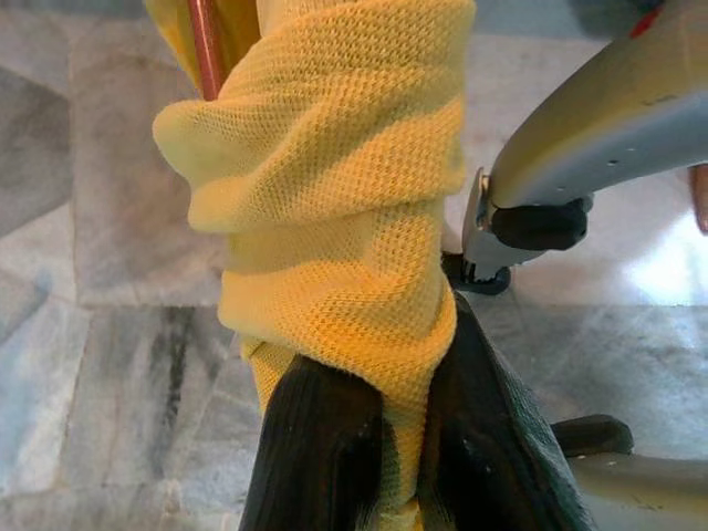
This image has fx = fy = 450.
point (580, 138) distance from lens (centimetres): 31
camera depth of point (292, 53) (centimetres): 7
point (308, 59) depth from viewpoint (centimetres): 6
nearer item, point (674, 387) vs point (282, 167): point (282, 167)
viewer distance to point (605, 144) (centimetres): 30
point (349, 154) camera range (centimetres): 7
